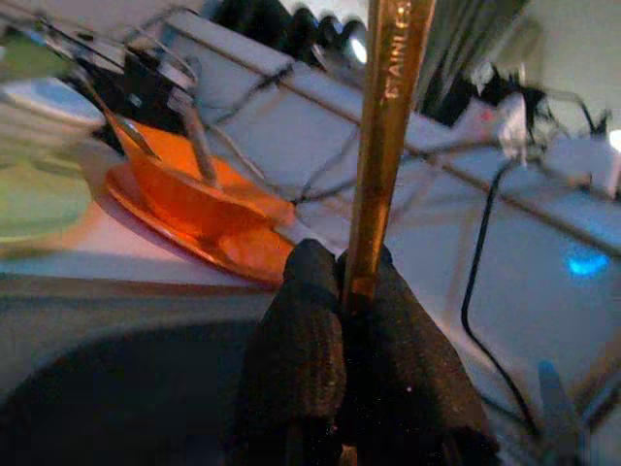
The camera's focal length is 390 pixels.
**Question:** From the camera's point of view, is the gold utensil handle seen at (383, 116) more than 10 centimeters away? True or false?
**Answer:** False.

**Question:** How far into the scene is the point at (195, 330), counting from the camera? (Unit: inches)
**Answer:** About 9.9 inches.

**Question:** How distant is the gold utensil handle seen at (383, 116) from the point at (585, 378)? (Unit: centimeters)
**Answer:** About 43.5 centimeters.

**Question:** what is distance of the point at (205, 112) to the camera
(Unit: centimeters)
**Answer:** About 68.7 centimeters.

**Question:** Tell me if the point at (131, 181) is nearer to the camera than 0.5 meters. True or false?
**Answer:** True.

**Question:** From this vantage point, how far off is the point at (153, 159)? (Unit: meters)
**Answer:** About 0.300 meters.

